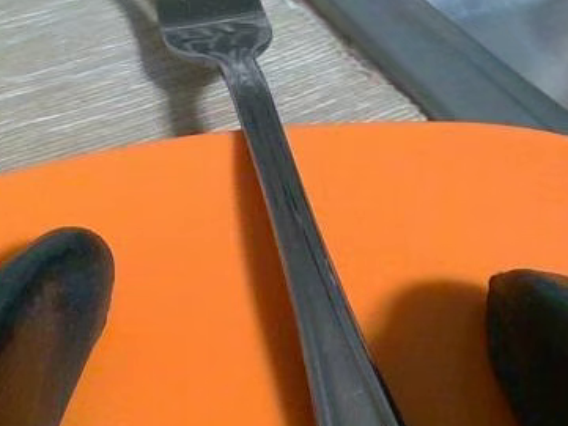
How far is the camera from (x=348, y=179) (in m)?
0.119

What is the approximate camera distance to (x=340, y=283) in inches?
4.06

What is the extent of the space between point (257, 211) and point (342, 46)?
0.248 feet

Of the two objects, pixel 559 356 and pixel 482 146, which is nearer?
pixel 559 356

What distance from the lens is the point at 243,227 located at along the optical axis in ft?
0.371

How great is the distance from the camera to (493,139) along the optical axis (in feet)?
0.410

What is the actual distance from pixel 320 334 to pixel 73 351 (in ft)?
0.120

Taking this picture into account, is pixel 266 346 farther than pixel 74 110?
No

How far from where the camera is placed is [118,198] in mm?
116

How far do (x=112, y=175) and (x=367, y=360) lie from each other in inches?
2.30

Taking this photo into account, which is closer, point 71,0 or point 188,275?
point 188,275

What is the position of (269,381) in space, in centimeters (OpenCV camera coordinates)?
(-0.2, 2.5, 9.5)

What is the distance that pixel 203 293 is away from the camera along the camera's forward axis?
0.105 metres

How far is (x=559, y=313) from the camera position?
8.5 cm

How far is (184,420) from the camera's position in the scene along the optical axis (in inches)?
3.59

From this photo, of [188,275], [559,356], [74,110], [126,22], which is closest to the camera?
[559,356]

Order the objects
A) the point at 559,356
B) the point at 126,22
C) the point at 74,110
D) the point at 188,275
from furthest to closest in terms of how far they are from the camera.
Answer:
1. the point at 126,22
2. the point at 74,110
3. the point at 188,275
4. the point at 559,356

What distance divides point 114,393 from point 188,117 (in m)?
0.076

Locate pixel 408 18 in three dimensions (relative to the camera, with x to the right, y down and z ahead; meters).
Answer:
(0.035, -0.054, 0.185)

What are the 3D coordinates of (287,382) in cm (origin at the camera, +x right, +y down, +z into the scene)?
(0.0, 2.6, 9.5)

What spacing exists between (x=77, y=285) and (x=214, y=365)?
0.024 metres

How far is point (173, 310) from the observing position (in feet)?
0.338

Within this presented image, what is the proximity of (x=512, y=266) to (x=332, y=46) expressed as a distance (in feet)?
0.281
